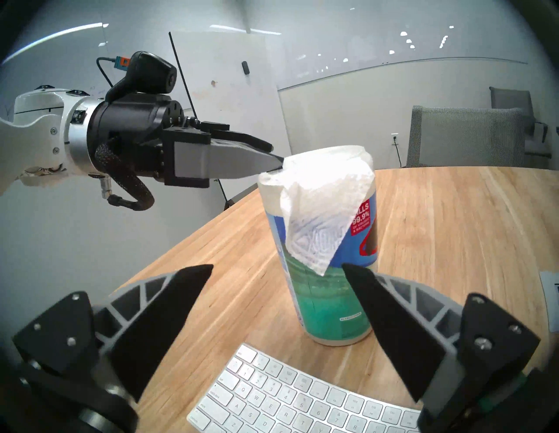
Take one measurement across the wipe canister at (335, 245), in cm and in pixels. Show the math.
Actual size ~ 9.2 cm
Edge pixels: (279, 258), (377, 237)
Size in pixels = sqrt((377 - 279)**2 + (258 - 237)**2) = 100 px
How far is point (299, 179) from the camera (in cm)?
14.9
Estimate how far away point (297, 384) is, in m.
0.203
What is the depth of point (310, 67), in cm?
220.6
